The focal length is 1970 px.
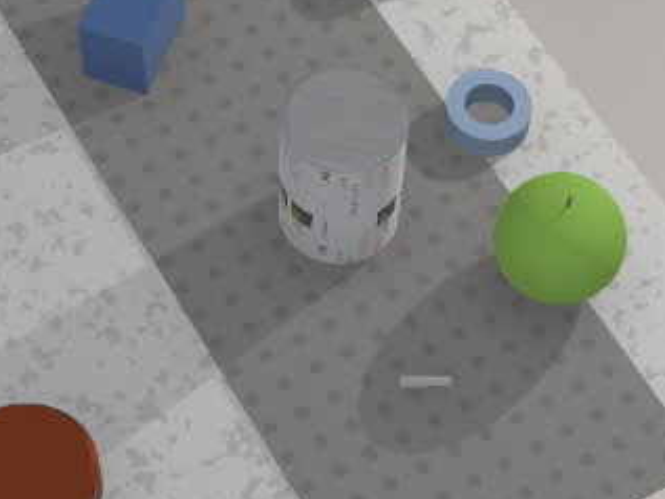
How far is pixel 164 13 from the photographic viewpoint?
4.114 ft

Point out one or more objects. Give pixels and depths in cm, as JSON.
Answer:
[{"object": "block", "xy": [133, 19], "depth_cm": 123.7}, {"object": "can", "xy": [24, 481], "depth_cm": 109.3}]

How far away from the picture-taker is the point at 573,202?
1.15 meters

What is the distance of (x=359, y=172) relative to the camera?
112.0cm

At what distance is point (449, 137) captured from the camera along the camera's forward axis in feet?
4.13

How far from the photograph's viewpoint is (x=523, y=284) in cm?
116.3

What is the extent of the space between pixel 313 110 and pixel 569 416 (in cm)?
23.5

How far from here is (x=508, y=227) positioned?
1159mm

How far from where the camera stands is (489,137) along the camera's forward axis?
4.065 ft

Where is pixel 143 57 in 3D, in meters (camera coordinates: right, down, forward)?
(-0.117, -0.119, 1.237)

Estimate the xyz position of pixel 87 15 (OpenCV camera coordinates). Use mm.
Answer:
(-152, -145, 1238)

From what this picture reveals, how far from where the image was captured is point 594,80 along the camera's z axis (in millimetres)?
2224
